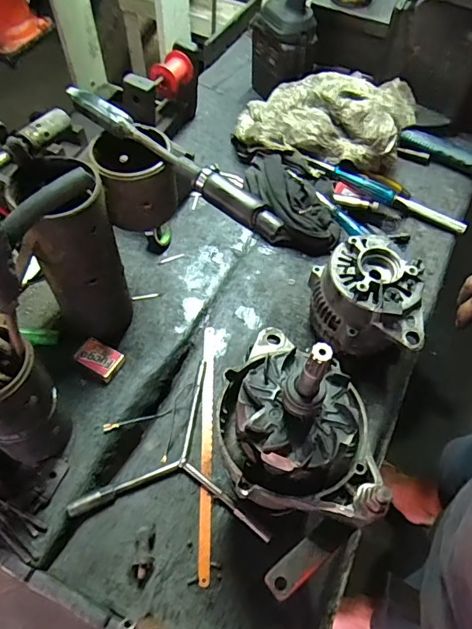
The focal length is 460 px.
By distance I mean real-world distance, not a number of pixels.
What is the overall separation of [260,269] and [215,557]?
15.66 inches

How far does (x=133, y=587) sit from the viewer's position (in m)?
0.478

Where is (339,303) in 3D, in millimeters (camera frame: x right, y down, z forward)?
(126, -13, 560)

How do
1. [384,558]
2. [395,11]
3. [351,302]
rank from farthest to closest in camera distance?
[384,558] → [395,11] → [351,302]

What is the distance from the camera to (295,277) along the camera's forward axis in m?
0.709

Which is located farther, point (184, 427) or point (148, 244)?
point (148, 244)

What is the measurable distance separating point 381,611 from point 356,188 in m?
0.708

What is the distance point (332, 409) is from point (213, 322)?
1.007ft

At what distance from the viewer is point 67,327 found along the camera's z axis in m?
0.611

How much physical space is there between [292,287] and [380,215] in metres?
0.209

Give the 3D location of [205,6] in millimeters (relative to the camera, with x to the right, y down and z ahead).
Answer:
(-83, -834, 1249)

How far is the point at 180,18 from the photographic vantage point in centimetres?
100.1

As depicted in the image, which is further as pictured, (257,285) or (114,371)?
(257,285)

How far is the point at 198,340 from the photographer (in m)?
0.645

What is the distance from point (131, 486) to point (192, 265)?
327 millimetres

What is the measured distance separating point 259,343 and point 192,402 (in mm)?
169

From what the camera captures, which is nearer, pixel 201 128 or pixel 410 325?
pixel 410 325

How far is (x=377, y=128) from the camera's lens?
0.730 m

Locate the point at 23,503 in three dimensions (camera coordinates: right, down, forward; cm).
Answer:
(-23.3, 20.8, 50.6)

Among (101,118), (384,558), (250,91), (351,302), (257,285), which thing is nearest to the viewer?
(101,118)

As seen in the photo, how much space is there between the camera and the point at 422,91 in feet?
2.869

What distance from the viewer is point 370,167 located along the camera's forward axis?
75.5cm

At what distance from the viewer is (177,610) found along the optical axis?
0.465m
